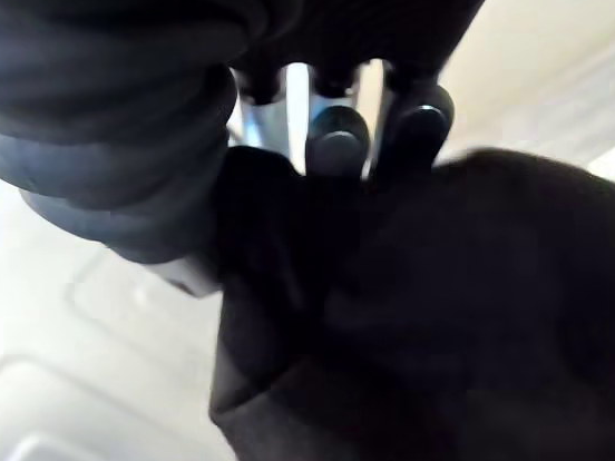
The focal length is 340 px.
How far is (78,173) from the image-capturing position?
49mm

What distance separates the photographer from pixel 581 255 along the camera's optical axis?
0.062 meters

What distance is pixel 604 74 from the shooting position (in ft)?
0.814

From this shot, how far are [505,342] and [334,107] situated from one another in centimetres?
6.2

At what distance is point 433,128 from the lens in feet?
0.283

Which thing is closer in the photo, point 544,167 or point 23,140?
point 23,140

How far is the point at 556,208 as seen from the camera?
66 mm

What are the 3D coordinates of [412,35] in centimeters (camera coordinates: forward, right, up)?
(6.5, 2.0, 3.7)

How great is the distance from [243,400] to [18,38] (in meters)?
0.067

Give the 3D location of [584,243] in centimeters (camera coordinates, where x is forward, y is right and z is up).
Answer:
(6.2, 5.3, -0.2)

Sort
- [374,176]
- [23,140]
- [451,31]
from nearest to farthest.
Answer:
[23,140], [451,31], [374,176]

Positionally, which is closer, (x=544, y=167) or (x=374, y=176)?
(x=544, y=167)

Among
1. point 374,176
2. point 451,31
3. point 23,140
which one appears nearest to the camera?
point 23,140

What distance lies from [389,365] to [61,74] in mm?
65

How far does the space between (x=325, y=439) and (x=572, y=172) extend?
2.83 inches

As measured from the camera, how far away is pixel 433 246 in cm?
7.0

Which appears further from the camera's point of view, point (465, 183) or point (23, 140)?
point (465, 183)

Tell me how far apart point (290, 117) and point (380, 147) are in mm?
30

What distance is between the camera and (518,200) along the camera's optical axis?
68 mm

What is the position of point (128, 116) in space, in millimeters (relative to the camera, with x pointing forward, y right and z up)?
(45, -24, 15)

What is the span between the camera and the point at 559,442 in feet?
0.161

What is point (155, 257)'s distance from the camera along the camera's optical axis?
0.072 meters
